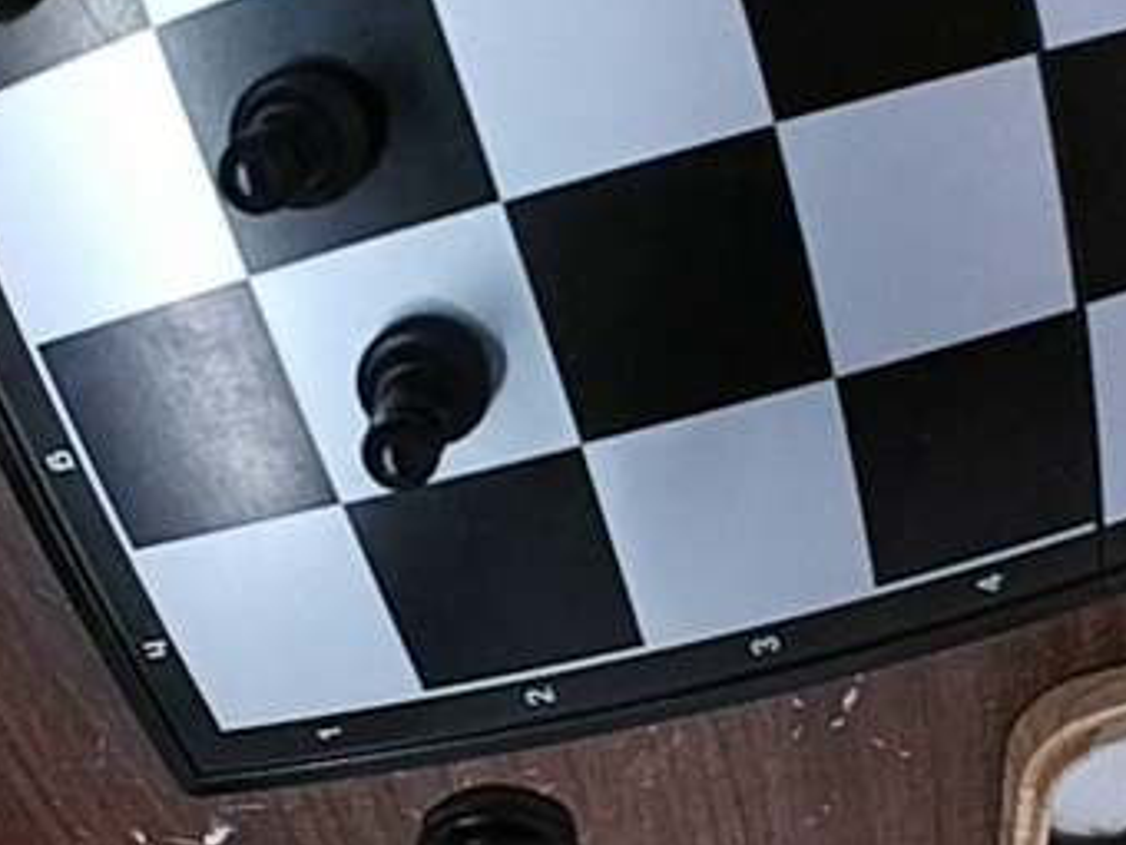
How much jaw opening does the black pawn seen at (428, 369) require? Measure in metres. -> 0.014 metres
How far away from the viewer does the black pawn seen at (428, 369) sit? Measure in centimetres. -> 12.5 centimetres
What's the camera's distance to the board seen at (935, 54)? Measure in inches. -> 4.5 inches
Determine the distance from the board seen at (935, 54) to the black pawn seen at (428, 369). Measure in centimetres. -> 6.6 centimetres
